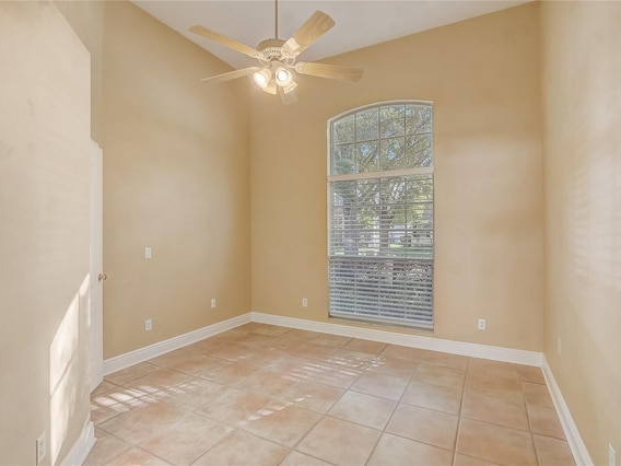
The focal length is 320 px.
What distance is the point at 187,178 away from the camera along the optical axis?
398cm

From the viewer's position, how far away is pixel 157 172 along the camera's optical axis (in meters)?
3.62

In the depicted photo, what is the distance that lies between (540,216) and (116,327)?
4.43 m

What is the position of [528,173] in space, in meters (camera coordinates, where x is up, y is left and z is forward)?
(0.61, -2.25, 3.22)

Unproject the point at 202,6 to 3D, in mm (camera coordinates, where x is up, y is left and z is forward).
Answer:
(2393, 1132, 3366)

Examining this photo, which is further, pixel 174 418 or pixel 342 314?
pixel 342 314

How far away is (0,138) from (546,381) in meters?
4.11

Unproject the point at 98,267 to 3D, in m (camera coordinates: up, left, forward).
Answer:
(-0.32, 1.96, 2.98)

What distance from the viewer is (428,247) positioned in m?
3.75

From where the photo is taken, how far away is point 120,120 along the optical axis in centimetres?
326

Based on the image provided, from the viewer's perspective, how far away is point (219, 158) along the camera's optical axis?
4.44m

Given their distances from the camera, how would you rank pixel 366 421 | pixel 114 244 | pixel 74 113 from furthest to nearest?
pixel 114 244 → pixel 366 421 → pixel 74 113

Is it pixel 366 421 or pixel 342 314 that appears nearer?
pixel 366 421

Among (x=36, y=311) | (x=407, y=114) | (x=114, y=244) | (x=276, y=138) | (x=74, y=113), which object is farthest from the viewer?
(x=276, y=138)

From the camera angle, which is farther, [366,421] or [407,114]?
[407,114]

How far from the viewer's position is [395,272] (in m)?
3.96

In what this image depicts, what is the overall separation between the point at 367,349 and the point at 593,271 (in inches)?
98.6

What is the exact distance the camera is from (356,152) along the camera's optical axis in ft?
13.8

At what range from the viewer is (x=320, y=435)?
216 cm

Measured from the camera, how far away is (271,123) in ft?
15.7

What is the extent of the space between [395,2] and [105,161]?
3.34 m

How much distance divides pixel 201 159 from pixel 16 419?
3.33 metres

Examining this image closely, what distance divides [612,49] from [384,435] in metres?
2.51
